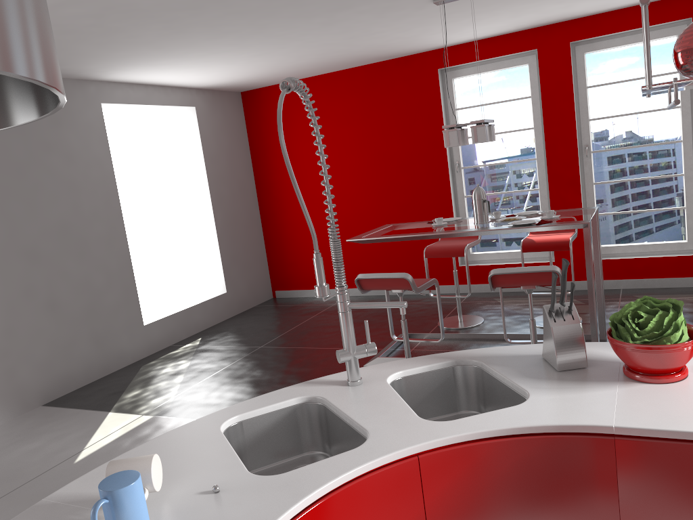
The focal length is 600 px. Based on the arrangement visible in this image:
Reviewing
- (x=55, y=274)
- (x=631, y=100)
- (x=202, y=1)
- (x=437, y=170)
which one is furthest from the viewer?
(x=437, y=170)

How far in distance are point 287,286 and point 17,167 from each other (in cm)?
361

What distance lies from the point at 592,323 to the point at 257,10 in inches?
117

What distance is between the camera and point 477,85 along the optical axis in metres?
6.23

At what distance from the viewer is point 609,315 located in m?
5.11

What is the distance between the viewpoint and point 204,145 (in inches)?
264

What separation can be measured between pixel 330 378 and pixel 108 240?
4137 millimetres

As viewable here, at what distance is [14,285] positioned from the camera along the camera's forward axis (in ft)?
15.2

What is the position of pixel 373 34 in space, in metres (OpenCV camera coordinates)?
(0.23, -1.90, 5.06)

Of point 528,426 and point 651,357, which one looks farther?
point 651,357

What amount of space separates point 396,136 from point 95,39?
3.41 m

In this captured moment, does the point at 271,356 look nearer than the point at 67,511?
No

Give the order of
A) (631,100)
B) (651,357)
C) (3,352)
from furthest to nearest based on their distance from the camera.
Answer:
(631,100)
(3,352)
(651,357)

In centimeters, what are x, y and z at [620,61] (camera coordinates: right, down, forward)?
(257, -185, 562)

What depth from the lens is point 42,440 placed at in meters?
4.07

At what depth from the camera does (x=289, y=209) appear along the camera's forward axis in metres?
7.38

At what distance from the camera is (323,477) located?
4.34 feet

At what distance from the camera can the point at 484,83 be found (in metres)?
6.20

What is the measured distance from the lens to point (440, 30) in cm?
530

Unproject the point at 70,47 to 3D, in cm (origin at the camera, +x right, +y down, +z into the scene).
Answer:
(-190, -147, 413)

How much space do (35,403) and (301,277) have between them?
137 inches

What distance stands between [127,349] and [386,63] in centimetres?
395

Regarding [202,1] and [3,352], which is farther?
[3,352]
